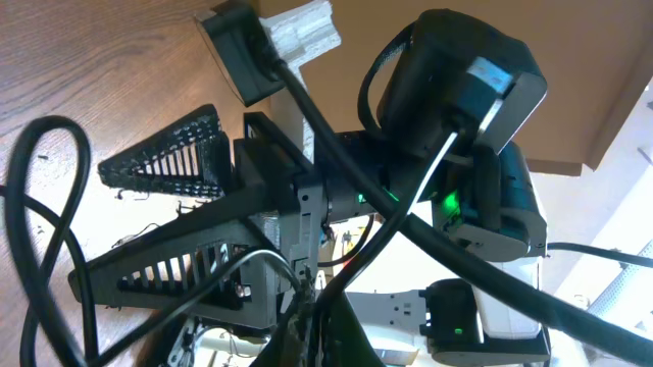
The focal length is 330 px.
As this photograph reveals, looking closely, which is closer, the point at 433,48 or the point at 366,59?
the point at 433,48

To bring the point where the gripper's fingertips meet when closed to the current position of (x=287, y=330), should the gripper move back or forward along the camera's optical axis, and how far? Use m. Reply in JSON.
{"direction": "back", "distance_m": 0.029}

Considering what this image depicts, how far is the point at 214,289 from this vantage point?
14.5 cm

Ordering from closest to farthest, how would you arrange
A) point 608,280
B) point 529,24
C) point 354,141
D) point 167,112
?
point 354,141, point 167,112, point 529,24, point 608,280

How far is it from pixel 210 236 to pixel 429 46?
0.12 meters

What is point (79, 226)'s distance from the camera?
32.1 centimetres

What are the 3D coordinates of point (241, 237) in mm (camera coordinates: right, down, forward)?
(-33, 20, 128)

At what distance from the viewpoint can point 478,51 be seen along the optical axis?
0.15m

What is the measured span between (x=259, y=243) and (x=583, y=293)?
3565mm

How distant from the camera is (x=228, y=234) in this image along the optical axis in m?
0.13

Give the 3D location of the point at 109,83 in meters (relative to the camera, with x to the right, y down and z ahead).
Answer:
(-0.230, -0.107, 0.347)

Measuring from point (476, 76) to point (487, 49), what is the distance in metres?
0.02

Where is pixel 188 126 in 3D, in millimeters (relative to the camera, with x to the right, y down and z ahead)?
(-87, -36, 206)

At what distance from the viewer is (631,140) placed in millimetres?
2227

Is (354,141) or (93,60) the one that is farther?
(93,60)

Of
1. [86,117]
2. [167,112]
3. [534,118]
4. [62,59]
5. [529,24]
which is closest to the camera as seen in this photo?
[62,59]

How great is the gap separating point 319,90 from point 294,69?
0.72 meters

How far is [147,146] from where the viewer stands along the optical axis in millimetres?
200

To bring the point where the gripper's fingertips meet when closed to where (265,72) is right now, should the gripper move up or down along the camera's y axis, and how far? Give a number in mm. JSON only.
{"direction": "up", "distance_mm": 83}

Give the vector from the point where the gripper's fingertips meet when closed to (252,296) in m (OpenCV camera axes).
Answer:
(-0.031, 0.014, 0.046)

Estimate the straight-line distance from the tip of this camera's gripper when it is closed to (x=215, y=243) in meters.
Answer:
0.05

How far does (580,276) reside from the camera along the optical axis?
2.82 meters

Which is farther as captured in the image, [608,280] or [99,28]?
[608,280]

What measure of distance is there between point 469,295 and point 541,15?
0.55 meters

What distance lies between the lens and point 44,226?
28.8cm

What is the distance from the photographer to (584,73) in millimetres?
660

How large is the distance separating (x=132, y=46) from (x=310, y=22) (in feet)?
1.07
